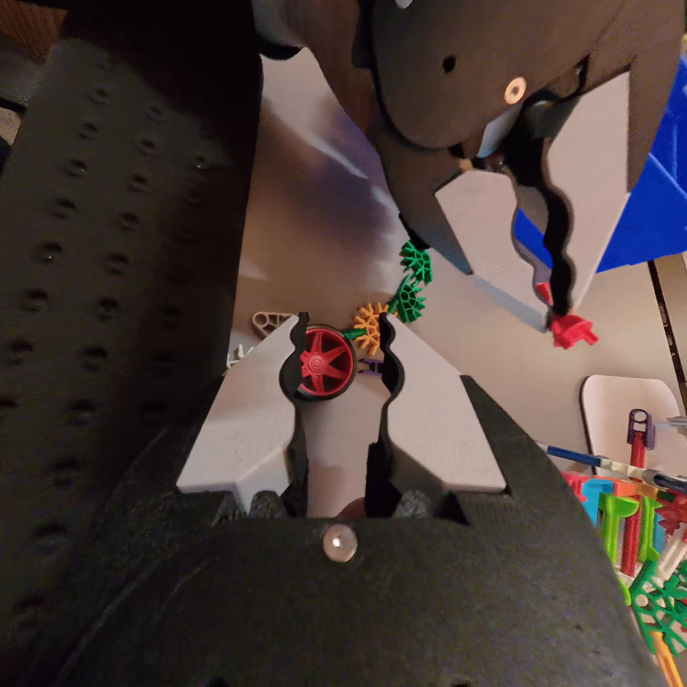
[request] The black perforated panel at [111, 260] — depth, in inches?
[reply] 5.1 in
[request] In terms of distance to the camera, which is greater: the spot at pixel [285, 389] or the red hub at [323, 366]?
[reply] the red hub at [323, 366]
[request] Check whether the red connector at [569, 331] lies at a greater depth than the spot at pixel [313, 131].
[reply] nope
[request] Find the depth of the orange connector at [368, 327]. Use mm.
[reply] 191 mm
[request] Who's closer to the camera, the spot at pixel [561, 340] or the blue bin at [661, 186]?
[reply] the spot at pixel [561, 340]
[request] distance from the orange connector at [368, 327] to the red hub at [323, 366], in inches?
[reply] 1.8 in
